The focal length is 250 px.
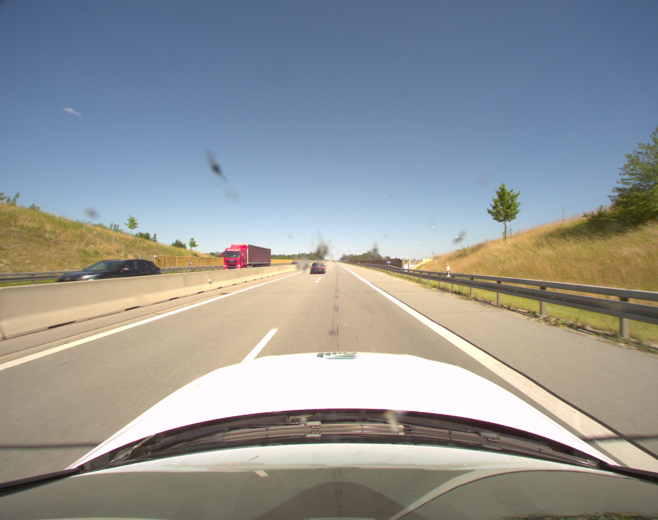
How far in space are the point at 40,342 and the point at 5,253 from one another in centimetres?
2657

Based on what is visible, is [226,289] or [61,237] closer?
[226,289]

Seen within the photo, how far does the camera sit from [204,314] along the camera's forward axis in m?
7.22

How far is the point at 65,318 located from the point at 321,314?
6.22m

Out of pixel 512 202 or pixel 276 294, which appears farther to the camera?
pixel 512 202

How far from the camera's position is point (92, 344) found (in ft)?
15.1

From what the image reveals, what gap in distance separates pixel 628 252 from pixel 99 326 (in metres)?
18.8

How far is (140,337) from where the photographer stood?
496 centimetres

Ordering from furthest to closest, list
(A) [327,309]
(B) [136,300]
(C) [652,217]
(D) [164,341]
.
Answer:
(C) [652,217]
(B) [136,300]
(A) [327,309]
(D) [164,341]

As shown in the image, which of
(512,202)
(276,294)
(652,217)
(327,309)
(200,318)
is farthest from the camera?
(512,202)

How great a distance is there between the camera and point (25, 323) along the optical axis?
206 inches

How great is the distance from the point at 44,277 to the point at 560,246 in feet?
109

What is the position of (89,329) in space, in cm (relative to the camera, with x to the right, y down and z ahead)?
(-555, 159, 560)

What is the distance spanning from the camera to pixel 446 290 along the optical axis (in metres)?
12.0

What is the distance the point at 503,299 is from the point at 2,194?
5757cm

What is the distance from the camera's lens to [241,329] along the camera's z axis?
5.45 metres

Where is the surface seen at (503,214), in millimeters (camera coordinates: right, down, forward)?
(14742, -3773, 21351)

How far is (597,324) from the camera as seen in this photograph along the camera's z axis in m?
5.71

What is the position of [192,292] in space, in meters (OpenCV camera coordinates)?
(-6.45, 1.54, 11.28)

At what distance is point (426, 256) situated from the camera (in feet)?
113

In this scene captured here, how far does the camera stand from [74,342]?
4.73 m

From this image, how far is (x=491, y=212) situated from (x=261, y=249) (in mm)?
34288

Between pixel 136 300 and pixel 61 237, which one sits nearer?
pixel 136 300
